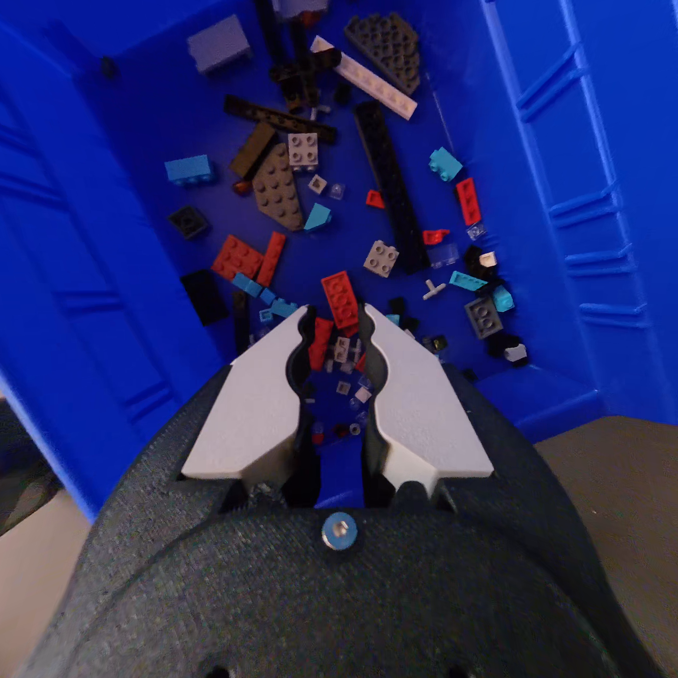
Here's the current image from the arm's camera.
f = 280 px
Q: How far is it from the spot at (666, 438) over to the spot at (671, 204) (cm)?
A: 20.3
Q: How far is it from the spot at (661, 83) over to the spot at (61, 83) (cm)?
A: 25.3
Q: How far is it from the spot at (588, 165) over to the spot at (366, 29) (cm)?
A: 13.7
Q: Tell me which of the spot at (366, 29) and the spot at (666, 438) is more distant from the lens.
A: spot at (666, 438)
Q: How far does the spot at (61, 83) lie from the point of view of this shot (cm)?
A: 14.9
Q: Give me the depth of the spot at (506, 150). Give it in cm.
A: 13.4
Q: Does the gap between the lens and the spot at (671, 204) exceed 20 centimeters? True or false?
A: false
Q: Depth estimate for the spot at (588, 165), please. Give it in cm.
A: 10.5
